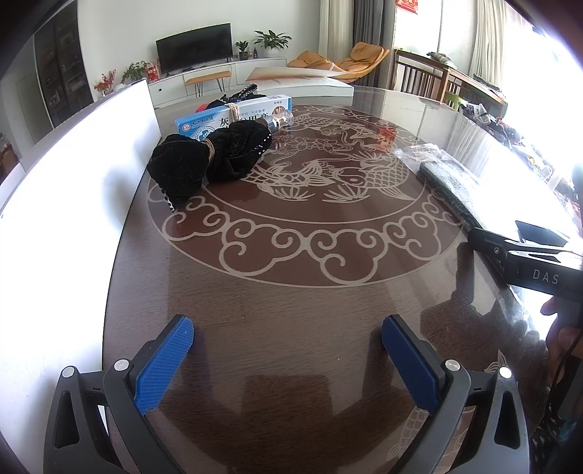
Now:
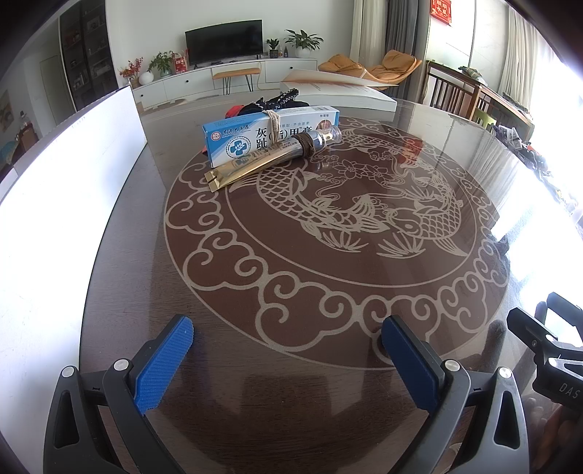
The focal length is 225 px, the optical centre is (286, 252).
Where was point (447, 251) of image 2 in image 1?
[392, 196]
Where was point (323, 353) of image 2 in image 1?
[276, 275]
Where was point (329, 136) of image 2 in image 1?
[282, 118]
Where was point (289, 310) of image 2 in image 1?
[246, 245]
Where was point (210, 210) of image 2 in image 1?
hidden
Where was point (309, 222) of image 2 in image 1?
[264, 183]
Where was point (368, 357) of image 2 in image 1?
[318, 277]
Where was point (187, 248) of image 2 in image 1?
[165, 214]
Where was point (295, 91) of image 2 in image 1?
[254, 86]
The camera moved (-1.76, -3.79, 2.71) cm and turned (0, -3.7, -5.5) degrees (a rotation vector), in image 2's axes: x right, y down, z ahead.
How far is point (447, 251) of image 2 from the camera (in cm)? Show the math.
Match in image 1: (392, 196)
Lens distortion: too large to triangulate
Depth ≈ 14.3 cm
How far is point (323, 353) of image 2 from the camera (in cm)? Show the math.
Match in image 1: (276, 275)
Lens distortion: too large to triangulate
Depth ≈ 10.5 cm
